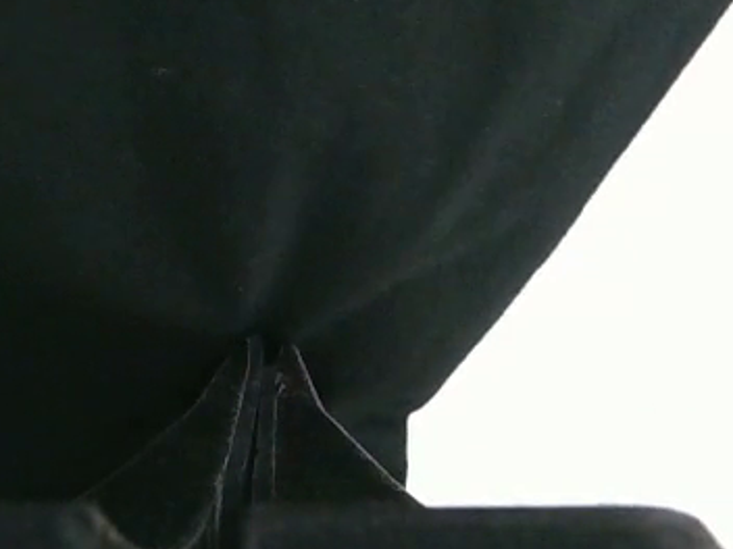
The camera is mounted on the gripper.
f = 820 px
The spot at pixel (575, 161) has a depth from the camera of 15.7cm.
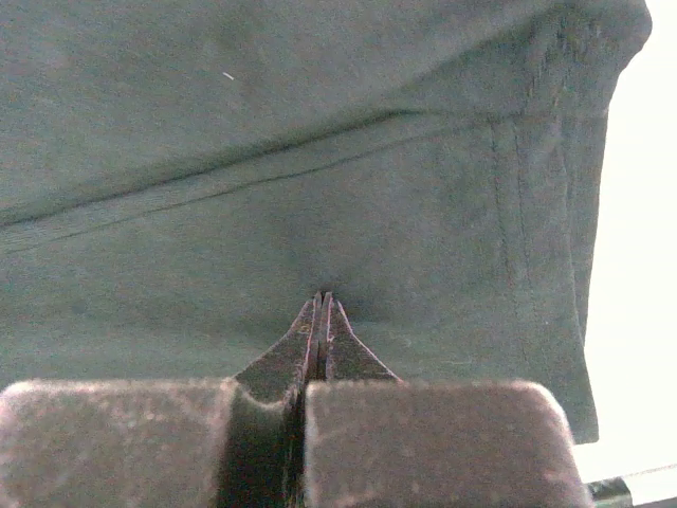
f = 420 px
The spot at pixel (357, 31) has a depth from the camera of 11.0cm.
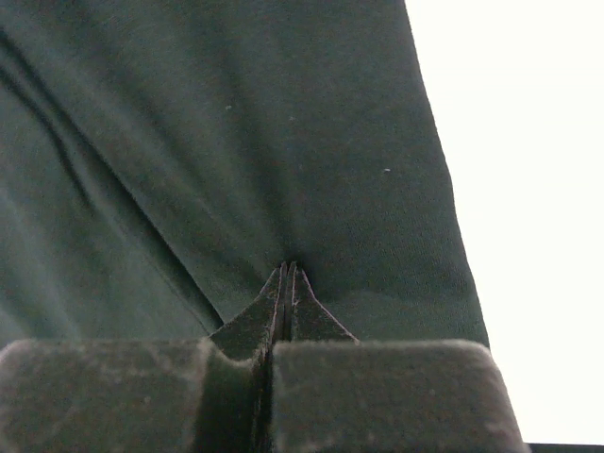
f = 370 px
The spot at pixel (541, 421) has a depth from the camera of 20.2cm.
